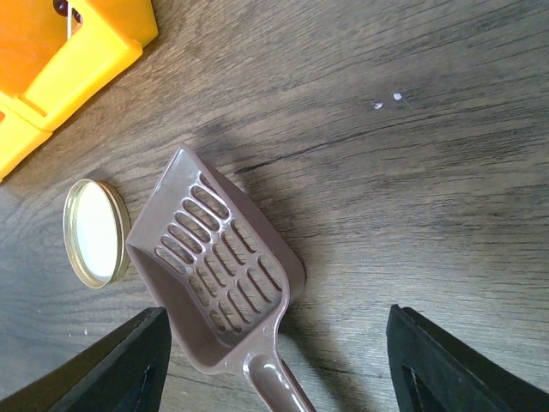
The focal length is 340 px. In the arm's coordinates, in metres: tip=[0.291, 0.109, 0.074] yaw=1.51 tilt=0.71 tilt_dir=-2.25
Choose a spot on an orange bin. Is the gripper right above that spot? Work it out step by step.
Orange bin: pixel (50, 73)
Where the gripper would land: (360, 279)
Error right in the picture: about -0.181 m
Error up in the picture: about 0.111 m
Picture right, in the arm's axes = (cos(yaw), sin(yaw)) = (cos(1.51), sin(1.51)) = (0.061, 0.998)
Picture up, in the arm's axes = (-sin(yaw), cos(yaw)) = (-0.998, 0.061)
Move = error right * picture right + error up * picture up = -0.181 * (0.061, 0.998) + 0.111 * (-0.998, 0.061) = (-0.122, -0.174) m
Target = tip + move = (0.291, 0.109) + (-0.122, -0.174) = (0.169, -0.065) m
Length of the move = sqrt((-0.122)^2 + (-0.174)^2) = 0.213 m
Lined up (within 0.02 m)? 0.213 >= 0.02, so no
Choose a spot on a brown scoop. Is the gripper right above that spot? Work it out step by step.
Brown scoop: pixel (214, 263)
Where the gripper would land: (360, 279)
Error right in the picture: about -0.088 m
Error up in the picture: about -0.004 m
Picture right, in the arm's axes = (cos(yaw), sin(yaw)) = (cos(1.51), sin(1.51)) = (0.061, 0.998)
Picture up, in the arm's axes = (-sin(yaw), cos(yaw)) = (-0.998, 0.061)
Move = error right * picture right + error up * picture up = -0.088 * (0.061, 0.998) + (-0.004) * (-0.998, 0.061) = (-0.001, -0.088) m
Target = tip + move = (0.291, 0.109) + (-0.001, -0.088) = (0.290, 0.021) m
Length of the move = sqrt((-0.001)^2 + (-0.088)^2) = 0.088 m
Lined up (within 0.02 m)? 0.088 >= 0.02, so no
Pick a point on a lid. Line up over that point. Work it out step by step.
Lid: pixel (96, 221)
Where the gripper would land: (360, 279)
Error right in the picture: about -0.217 m
Error up in the picture: about 0.014 m
Picture right, in the arm's axes = (cos(yaw), sin(yaw)) = (cos(1.51), sin(1.51)) = (0.061, 0.998)
Picture up, in the arm's axes = (-sin(yaw), cos(yaw)) = (-0.998, 0.061)
Move = error right * picture right + error up * picture up = -0.217 * (0.061, 0.998) + 0.014 * (-0.998, 0.061) = (-0.027, -0.216) m
Target = tip + move = (0.291, 0.109) + (-0.027, -0.216) = (0.264, -0.107) m
Length of the move = sqrt((-0.027)^2 + (-0.216)^2) = 0.218 m
Already lined up (within 0.02 m)? 0.218 >= 0.02, so no
